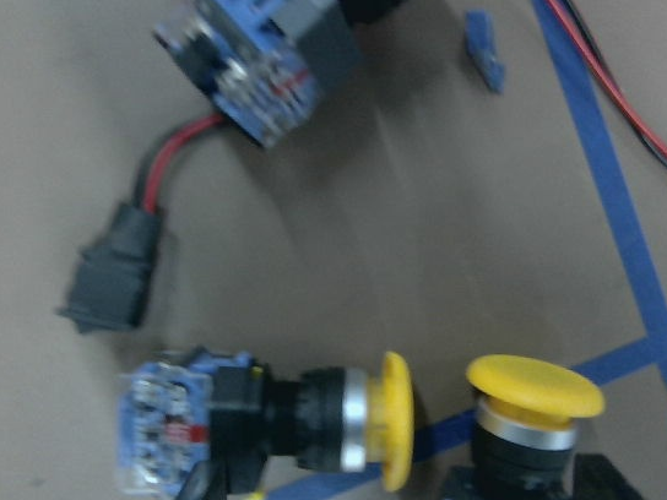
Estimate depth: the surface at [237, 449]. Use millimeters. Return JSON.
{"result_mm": 147}
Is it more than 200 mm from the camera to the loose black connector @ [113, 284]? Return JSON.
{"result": false}
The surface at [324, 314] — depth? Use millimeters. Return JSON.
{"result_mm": 179}
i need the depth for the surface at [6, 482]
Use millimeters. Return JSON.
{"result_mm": 173}
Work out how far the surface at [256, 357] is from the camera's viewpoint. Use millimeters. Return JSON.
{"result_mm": 178}
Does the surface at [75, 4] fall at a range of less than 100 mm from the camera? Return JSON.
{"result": false}
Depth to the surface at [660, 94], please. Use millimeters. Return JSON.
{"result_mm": 185}
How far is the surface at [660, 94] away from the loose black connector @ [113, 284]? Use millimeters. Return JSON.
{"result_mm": 180}
